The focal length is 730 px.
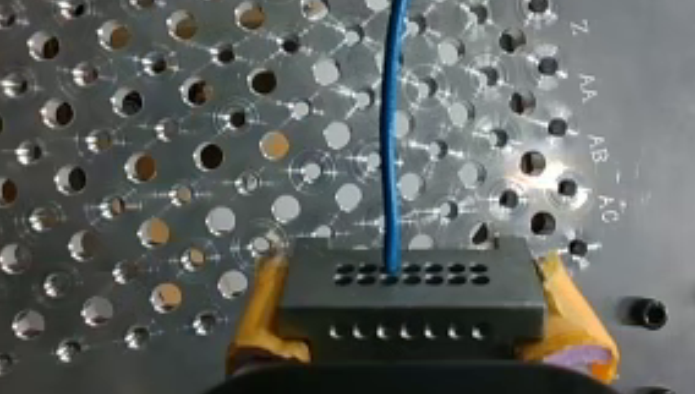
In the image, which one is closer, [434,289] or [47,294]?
[434,289]

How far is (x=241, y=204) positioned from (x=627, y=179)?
0.125 meters

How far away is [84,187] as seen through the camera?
8.92 inches

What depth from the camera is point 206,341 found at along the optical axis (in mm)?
230

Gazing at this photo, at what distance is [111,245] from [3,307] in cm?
3.5

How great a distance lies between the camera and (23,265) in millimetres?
226

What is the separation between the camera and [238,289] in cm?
23.0

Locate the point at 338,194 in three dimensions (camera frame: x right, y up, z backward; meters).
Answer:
(-0.003, 0.001, -0.230)

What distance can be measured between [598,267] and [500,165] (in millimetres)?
47

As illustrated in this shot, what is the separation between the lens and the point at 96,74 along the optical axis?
0.738ft

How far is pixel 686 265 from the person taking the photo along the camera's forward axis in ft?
0.780

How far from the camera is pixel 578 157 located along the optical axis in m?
0.234

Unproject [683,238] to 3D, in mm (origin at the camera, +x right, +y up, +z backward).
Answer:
(111, -14, -237)

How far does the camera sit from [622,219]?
9.29 inches

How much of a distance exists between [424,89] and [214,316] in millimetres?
96

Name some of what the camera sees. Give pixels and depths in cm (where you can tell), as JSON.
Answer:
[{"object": "blue cable", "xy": [392, 86]}, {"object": "tabletop", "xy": [62, 111], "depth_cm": 22.8}]
